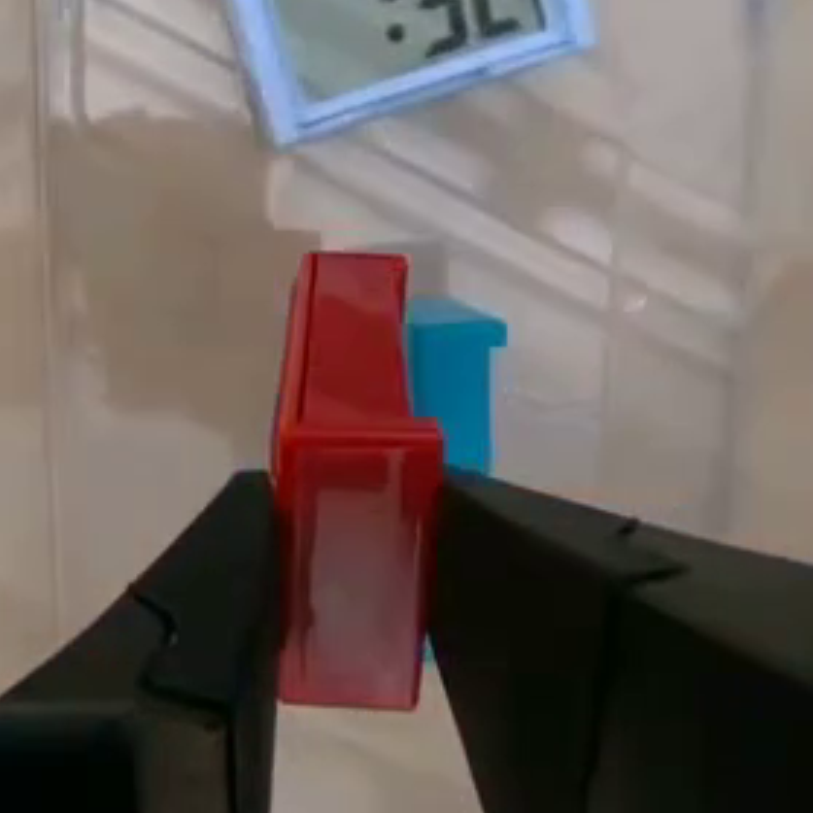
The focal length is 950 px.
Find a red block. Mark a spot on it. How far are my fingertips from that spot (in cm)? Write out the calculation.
Where the fingertips would meet: at (363, 517), depth ≈ 10.9 cm
Red block: at (356, 482), depth ≈ 9.3 cm
Forward = object depth − fingertip depth = 9.3 − 10.9 = -1.6 cm
Right of the fingertips ≈ -0.2 cm
Down from the fingertips ≈ -0.6 cm
Straight-line distance = √(forward² + right² + down²) = √((-1.6)² + (-0.2)² + (-0.6)²) = 1.7 cm
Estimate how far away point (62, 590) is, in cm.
20.4
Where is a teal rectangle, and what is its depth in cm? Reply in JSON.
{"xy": [453, 389], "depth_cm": 16.6}
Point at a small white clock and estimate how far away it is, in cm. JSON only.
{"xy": [418, 4], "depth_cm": 17.5}
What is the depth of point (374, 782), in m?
0.22
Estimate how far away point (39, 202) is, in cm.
19.0
